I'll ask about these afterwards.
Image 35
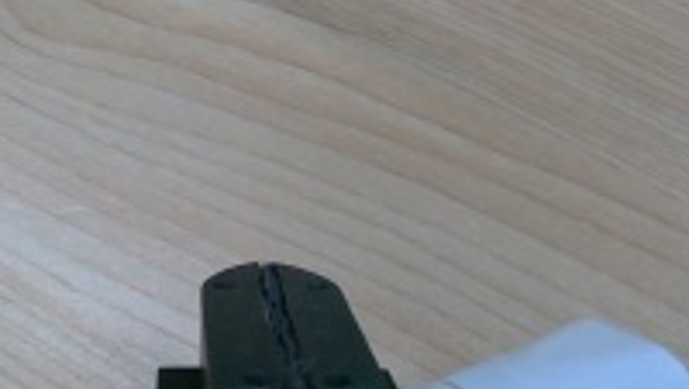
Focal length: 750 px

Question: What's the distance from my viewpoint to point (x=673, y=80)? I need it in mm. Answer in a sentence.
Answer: The distance between the camera and point (x=673, y=80) comes out to 181 millimeters.

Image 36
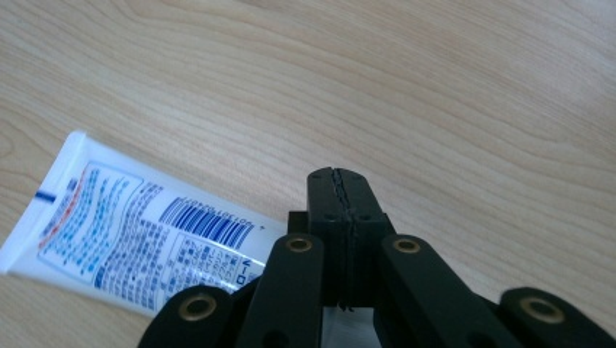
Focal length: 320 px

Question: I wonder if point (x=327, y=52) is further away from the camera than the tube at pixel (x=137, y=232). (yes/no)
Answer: Yes.

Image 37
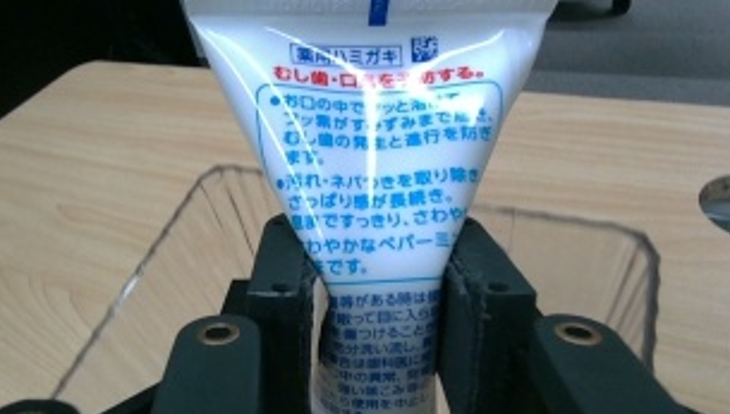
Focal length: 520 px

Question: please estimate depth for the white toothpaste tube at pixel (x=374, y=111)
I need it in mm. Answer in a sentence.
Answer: The range from the camera to the white toothpaste tube at pixel (x=374, y=111) is 86 millimeters.

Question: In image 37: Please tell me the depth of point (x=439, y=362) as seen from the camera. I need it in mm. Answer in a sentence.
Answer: In camera coordinates, point (x=439, y=362) has a depth of 91 millimeters.

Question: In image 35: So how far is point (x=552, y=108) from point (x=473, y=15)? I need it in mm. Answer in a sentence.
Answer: In the real scene, point (x=552, y=108) and point (x=473, y=15) are separated by 29 millimeters, point to point.

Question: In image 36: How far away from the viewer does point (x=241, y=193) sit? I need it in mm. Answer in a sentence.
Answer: The estimated depth of point (x=241, y=193) from the camera is 140 millimeters.

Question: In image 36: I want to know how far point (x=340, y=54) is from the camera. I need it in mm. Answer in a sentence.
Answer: Seen from the camera, point (x=340, y=54) lies at a depth of 167 millimeters.

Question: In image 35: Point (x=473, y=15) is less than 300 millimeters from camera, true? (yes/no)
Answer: Yes.

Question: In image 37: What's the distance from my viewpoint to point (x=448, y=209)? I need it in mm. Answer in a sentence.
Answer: Looking through the camera, point (x=448, y=209) is about 87 millimeters away.

